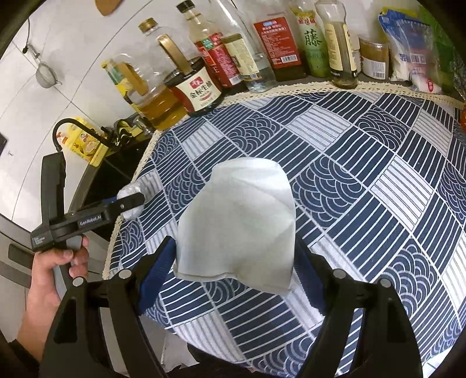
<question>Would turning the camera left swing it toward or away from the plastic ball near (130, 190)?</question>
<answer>toward</answer>
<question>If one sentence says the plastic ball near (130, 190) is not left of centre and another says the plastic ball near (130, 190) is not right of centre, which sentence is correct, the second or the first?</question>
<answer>the second</answer>
